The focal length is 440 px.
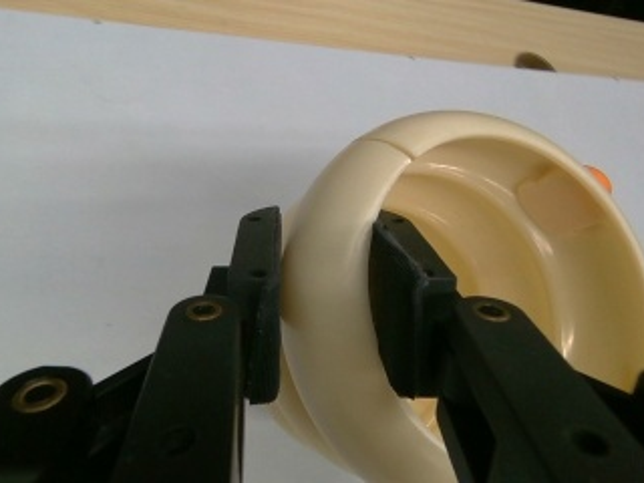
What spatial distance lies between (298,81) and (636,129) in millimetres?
291

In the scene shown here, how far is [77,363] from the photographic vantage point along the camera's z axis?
0.169 metres

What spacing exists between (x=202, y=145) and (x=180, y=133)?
12 mm

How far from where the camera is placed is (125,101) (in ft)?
0.694

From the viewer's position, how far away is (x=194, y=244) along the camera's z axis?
0.203 meters

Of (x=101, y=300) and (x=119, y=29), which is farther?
(x=119, y=29)

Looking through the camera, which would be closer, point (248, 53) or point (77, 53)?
point (77, 53)

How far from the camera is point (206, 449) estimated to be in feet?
0.157

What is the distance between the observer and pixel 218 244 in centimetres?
20.7

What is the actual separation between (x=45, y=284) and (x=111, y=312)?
0.029 meters

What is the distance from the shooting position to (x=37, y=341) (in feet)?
0.545

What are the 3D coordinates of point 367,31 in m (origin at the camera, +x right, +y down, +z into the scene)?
(0.032, -0.153, 0.320)

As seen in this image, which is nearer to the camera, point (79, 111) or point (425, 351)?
point (425, 351)

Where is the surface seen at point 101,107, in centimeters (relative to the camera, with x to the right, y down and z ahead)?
(-10.8, -6.6, 20.6)

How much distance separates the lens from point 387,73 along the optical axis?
0.936ft

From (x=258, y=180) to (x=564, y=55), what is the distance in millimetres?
332

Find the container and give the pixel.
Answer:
(512,292)

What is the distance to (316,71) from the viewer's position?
0.264 m
